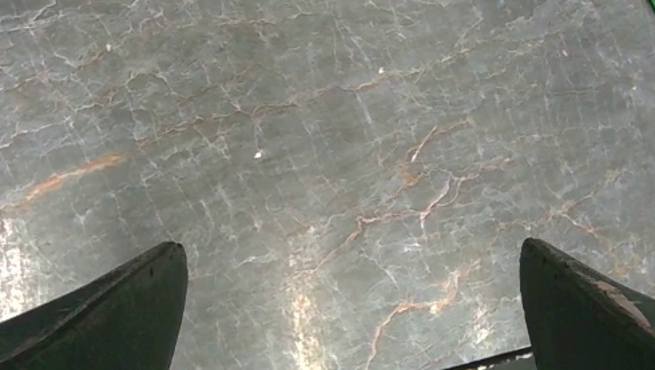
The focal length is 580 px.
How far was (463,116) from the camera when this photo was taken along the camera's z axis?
1.377ft

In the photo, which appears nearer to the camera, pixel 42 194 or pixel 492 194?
pixel 42 194

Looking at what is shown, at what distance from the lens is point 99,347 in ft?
0.33

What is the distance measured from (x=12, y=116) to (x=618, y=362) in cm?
32.3

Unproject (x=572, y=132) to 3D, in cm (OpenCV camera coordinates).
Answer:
(19.8, -4.2, 45.4)

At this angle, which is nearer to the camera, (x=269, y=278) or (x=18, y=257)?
(x=18, y=257)

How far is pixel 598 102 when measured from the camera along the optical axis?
46.7cm

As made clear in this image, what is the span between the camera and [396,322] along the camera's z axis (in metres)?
0.39

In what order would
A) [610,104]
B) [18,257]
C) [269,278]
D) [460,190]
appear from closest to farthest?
1. [18,257]
2. [269,278]
3. [460,190]
4. [610,104]

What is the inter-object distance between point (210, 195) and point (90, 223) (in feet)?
0.22

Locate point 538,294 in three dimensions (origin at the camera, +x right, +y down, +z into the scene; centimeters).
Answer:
(4.9, 2.5, 13.1)

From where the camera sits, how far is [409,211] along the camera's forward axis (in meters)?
0.40

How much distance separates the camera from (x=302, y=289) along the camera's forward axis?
36.9cm

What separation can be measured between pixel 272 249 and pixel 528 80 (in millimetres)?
240

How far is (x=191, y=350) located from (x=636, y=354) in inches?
11.70

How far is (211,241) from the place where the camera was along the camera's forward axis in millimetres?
352

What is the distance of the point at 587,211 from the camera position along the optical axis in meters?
0.45

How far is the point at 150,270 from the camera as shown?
0.12 metres

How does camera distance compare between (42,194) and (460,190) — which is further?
(460,190)

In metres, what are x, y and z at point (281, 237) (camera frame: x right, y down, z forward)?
(-0.028, 0.033, 0.367)

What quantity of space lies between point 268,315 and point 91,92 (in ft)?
0.55

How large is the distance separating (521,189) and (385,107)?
127 millimetres

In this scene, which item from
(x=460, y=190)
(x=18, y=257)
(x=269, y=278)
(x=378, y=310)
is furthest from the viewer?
(x=460, y=190)
